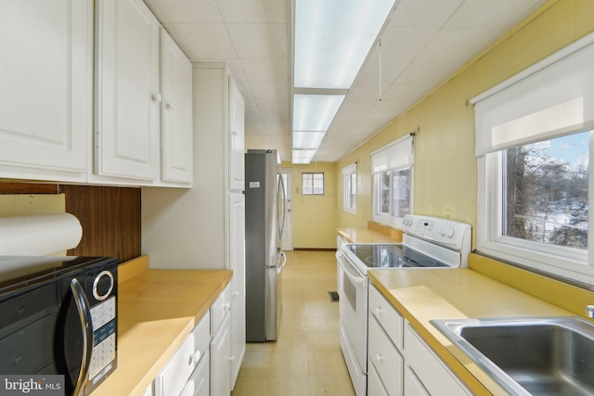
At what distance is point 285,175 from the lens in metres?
6.29

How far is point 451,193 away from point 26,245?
2.27 meters

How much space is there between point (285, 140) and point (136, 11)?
2889mm

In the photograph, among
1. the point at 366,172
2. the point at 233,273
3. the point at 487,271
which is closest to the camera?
the point at 487,271

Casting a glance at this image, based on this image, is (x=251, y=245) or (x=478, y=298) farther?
(x=251, y=245)

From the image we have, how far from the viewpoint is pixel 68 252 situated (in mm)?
1157

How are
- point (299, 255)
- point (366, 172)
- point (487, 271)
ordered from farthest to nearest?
point (299, 255) → point (366, 172) → point (487, 271)

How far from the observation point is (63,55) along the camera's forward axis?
0.71 meters

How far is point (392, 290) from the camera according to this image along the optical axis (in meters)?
1.25

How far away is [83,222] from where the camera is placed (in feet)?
4.04

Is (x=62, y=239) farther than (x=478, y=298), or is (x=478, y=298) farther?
(x=478, y=298)

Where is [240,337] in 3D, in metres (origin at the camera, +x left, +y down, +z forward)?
(0.44, 1.09, 2.01)

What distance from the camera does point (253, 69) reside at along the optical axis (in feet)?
5.72

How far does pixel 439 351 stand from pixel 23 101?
133 centimetres

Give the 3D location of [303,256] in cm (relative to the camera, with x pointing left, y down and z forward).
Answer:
(-14, 134, 589)

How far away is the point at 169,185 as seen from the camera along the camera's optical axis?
1.37 meters

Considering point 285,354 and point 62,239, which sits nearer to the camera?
point 62,239

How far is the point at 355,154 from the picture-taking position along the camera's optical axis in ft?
15.6

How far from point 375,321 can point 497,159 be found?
1.19 m

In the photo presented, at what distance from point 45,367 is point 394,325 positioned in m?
1.20

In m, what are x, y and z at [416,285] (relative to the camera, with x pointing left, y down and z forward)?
(-0.61, 0.45, 1.32)

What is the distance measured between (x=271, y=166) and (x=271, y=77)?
763mm

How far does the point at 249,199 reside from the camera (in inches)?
91.1
